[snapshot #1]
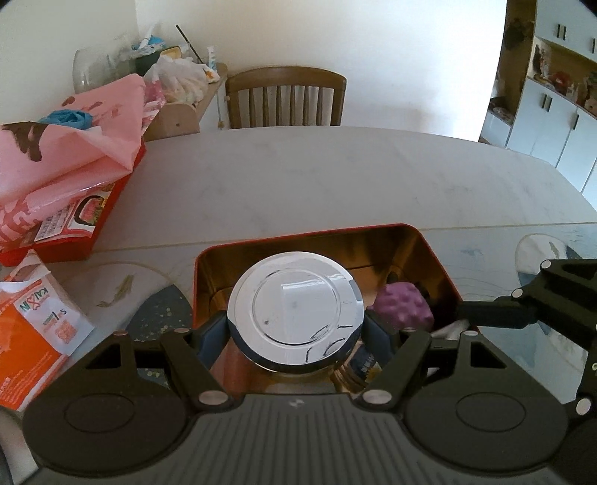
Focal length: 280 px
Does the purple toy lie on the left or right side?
Right
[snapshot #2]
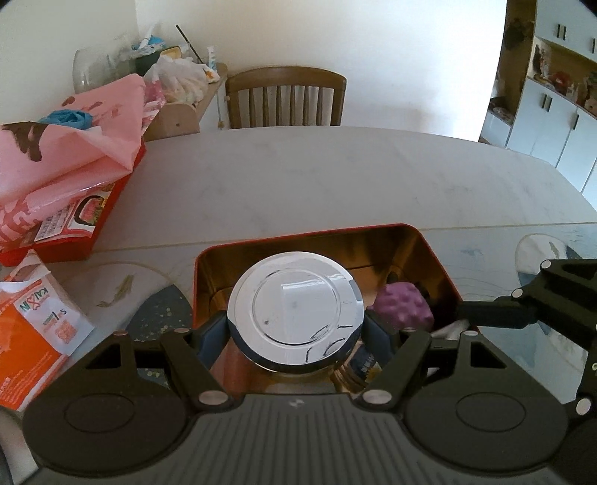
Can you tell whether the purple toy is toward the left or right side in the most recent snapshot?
Right
